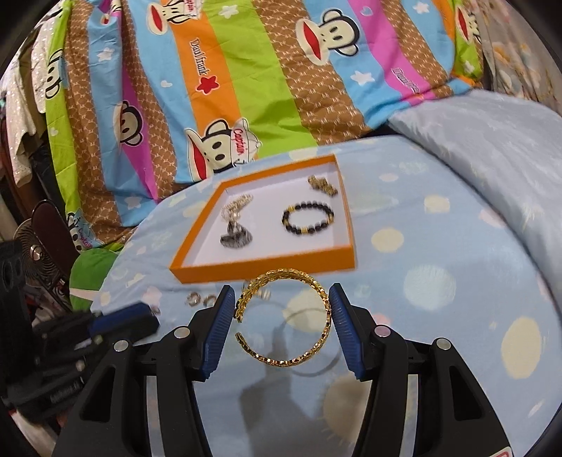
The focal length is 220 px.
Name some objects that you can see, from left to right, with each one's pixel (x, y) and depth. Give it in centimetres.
1. silver ring: [193, 299], 23.2 cm
2. orange and white box: [201, 258], 28.4 cm
3. green fabric: [265, 98], 49.4 cm
4. gold brooch: [321, 184], 30.6 cm
5. black bead bracelet: [324, 224], 24.7 cm

